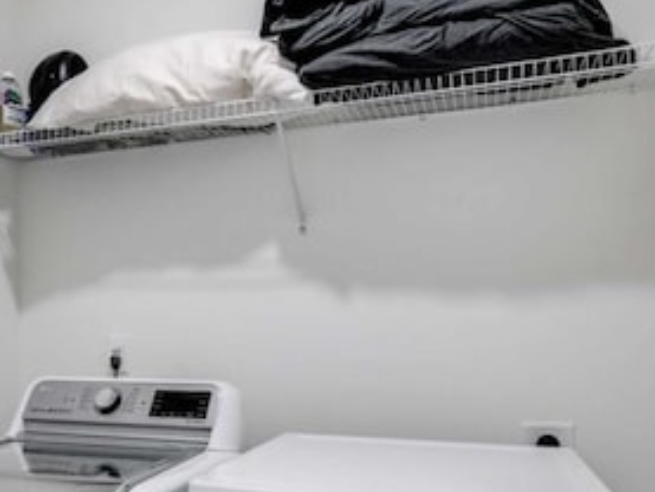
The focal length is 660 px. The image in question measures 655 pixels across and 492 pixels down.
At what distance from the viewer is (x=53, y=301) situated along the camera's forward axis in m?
2.04

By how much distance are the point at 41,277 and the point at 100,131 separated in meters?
0.58

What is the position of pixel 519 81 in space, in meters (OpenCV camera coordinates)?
(0.38, -0.33, 1.56)

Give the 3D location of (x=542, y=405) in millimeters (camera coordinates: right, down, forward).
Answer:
(513, 402, 1717)

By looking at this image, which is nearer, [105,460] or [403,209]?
[105,460]

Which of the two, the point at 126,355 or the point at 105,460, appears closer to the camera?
the point at 105,460

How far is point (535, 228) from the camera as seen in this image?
1786mm

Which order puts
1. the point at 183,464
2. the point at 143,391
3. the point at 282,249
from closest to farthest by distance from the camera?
the point at 183,464
the point at 143,391
the point at 282,249

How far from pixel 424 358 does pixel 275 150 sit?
0.71m

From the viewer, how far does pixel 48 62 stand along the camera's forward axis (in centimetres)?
199

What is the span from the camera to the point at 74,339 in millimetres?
2010

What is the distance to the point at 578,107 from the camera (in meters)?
1.80

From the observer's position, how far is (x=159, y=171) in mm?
2022

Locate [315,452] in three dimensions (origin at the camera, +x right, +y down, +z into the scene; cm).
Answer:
(-3, 45, 140)

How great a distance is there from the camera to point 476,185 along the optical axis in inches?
71.9

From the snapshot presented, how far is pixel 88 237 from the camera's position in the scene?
205 cm

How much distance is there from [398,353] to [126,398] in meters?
0.73

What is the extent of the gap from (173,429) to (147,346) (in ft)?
1.52

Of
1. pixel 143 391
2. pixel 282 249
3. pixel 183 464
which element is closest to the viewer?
pixel 183 464

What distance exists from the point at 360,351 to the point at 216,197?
2.03ft

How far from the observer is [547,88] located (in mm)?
1733

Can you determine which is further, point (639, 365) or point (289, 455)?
point (639, 365)

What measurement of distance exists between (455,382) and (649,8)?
0.98m
